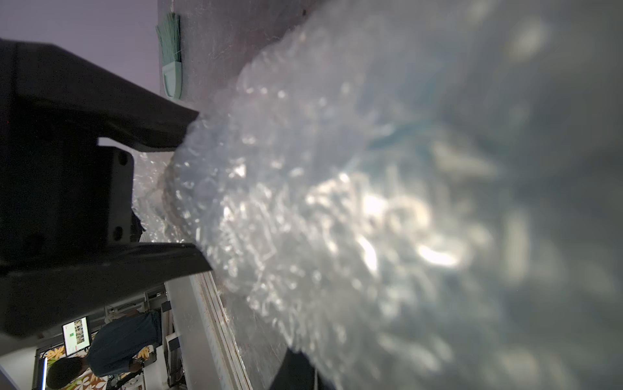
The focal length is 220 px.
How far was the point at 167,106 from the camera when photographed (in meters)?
0.09

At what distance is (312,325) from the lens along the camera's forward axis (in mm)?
64

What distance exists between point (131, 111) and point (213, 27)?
0.617ft

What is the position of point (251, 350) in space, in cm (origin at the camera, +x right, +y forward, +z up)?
(-6.4, 23.4, -15.9)

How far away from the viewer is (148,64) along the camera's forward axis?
19.16 inches

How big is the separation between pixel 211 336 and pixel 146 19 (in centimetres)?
59.7

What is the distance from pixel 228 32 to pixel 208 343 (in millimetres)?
437

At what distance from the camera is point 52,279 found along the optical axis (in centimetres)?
6.8

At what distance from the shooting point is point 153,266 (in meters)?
0.08

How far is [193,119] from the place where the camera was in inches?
3.64

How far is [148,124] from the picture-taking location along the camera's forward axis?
0.09 m

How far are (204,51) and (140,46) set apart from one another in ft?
1.20

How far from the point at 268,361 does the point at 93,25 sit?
63.1cm

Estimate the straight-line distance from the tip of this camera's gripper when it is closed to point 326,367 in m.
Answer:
0.04

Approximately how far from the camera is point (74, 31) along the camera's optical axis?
0.41 metres

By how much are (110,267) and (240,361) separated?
259 mm

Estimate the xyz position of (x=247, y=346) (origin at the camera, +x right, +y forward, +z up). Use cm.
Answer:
(-7.2, 24.4, -16.2)

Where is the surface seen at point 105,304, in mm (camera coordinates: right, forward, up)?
(-72, 76, -37)

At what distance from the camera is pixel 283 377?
0.206 ft
